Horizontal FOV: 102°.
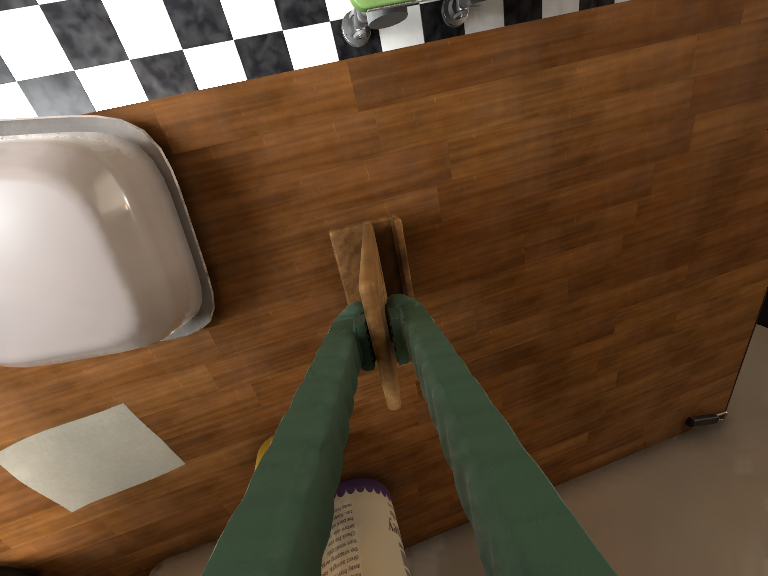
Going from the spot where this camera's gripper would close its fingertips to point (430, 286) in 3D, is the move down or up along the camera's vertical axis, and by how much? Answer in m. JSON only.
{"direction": "up", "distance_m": 0.030}

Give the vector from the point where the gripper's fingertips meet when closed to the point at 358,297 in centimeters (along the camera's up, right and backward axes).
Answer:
(1.8, -2.5, -10.4)

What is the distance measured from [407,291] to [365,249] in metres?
0.112

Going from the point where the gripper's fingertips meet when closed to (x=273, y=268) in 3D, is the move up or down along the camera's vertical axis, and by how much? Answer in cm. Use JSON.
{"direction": "up", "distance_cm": 5.0}

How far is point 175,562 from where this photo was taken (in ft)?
1.486

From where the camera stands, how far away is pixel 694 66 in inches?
14.40

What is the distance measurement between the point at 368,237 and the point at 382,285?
0.140 feet

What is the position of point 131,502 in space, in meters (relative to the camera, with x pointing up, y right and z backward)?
(-0.285, -0.335, -0.414)

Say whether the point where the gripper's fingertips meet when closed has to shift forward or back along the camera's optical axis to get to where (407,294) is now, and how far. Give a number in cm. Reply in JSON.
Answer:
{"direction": "forward", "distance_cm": 9.9}

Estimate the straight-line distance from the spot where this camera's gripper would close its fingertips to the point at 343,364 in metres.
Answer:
0.081

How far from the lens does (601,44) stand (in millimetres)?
332

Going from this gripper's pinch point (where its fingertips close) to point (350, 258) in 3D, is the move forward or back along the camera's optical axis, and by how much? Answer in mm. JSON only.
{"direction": "forward", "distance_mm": 86}

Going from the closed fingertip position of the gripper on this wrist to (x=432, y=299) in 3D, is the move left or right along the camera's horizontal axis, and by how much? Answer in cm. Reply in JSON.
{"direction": "right", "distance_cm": 6.5}

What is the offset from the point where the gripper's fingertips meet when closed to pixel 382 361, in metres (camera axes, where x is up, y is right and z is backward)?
(-0.018, 0.001, 0.036)

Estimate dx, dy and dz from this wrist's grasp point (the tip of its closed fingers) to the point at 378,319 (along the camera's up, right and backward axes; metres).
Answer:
(0.010, -0.001, 0.048)

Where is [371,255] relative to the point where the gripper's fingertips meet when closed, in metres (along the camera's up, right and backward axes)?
(0.051, -0.007, 0.015)

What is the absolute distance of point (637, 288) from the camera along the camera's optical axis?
1.579 feet

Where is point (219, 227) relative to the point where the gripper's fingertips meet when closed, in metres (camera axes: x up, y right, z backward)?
(0.089, -0.163, -0.082)

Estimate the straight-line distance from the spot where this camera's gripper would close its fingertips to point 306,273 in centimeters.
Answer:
15.4

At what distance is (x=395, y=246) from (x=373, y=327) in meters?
0.152
